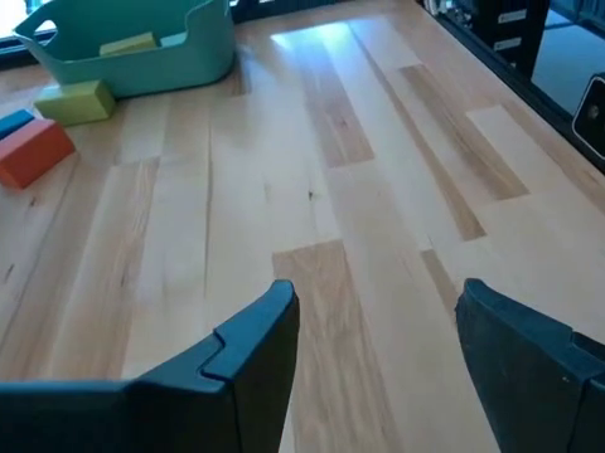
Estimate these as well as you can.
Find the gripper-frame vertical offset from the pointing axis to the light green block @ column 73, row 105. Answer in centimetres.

Move the gripper 3.6 centimetres up.

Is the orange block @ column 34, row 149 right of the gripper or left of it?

left

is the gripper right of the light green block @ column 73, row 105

Yes.

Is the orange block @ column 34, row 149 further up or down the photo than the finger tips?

In the photo, the orange block @ column 34, row 149 appears further up.

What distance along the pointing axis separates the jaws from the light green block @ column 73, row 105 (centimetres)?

That'd be 32.6 centimetres.

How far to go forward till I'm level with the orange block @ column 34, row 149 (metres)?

Looks like 0.257 metres.

